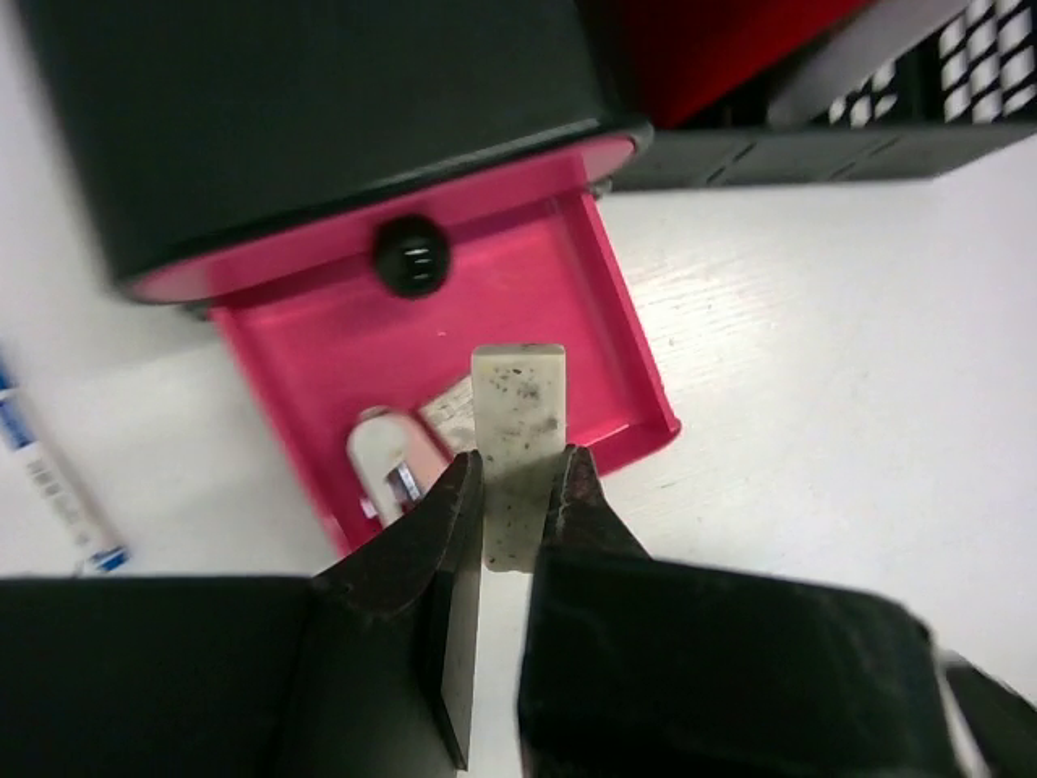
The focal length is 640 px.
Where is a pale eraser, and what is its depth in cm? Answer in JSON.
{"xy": [519, 407], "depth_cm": 13.6}
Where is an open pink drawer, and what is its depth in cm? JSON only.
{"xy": [624, 347], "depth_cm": 30.7}
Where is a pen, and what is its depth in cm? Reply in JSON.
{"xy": [49, 488], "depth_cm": 34.5}
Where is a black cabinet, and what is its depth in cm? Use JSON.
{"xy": [326, 114], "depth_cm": 18.8}
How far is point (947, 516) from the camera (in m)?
0.419
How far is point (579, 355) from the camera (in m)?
0.316
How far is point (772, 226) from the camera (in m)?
0.400
